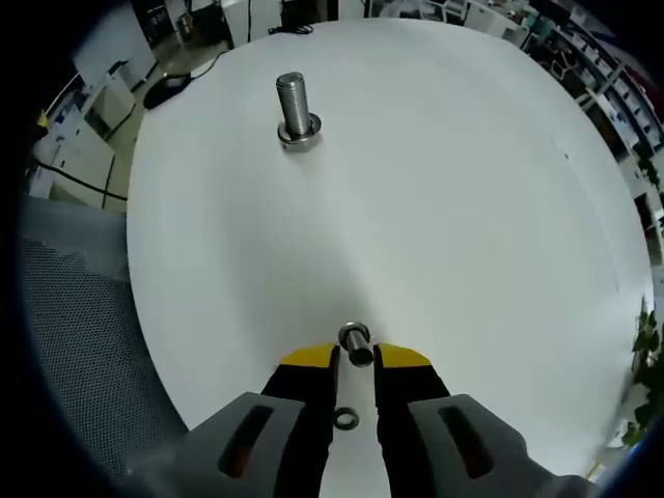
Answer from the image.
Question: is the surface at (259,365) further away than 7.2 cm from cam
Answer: yes

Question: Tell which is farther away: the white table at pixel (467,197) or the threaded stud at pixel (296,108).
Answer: white table

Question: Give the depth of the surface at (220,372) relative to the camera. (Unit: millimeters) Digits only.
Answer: 123

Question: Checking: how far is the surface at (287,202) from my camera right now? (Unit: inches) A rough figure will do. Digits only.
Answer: 6

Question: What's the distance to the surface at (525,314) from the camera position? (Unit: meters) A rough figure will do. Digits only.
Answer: 0.14

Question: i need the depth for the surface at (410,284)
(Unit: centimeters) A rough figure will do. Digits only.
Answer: 14

